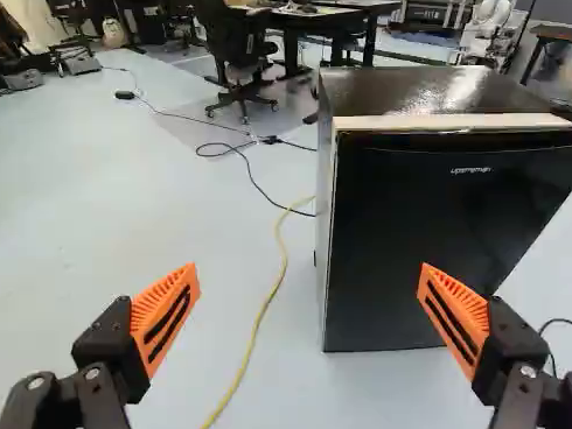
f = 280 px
From this vantage point, how far off is the black fridge at x=426, y=231? In centimeters, please. Tell me briefly.

Approximately 55.7 cm.

distance from camera to the office chair at x=229, y=43? In centimeters, please. Tell me briefly.

Close to 205.2 cm.

How much distance lies between the office chair at x=229, y=43 and point x=174, y=353, point to point? In centimeters, please. Tell me briefly.

~202.6 cm

Which is nearest the camera out of point x=16, y=328 and point x=209, y=110? Tell me briefly.

Point x=16, y=328 is the nearer one.

What distance separates point x=472, y=218 from the camera? In centimeters, please. Tell me briefly.

I'd estimate 53.2 cm.

Which of the two, point x=102, y=371 or point x=174, y=353, is further from the camera? Tell me briefly.

Point x=174, y=353 lies farther out.

